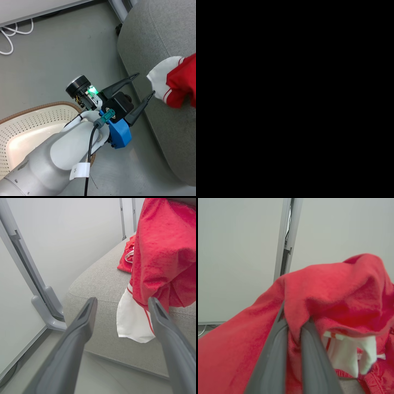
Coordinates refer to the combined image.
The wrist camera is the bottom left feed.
Prompt: Can you see whether the hanging clothing @ (173, 257) or pixel (81, 296) is farther from the camera?
Response: Pixel (81, 296)

Prompt: Which object, pixel (115, 214) or pixel (128, 260), has more distance to the camera?
Response: Pixel (115, 214)

Prompt: Please determine how far apart pixel (128, 260) and the hanging clothing @ (173, 257) are. Give it in millimetres.
Response: 256 millimeters

Prompt: So is pixel (123, 384) further from the camera than 700 millimeters, would you say? Answer yes or no.
Response: No

Prompt: Along the viewing direction, how far away is pixel (63, 216)? Give it in millimetres.
Response: 706 millimeters

Prompt: What's the depth to pixel (163, 372)? Give it in millimetres.
Response: 336 millimeters

Prompt: Could you estimate how far pixel (157, 370) is from the camera? Give it in millimetres.
Response: 342 millimeters

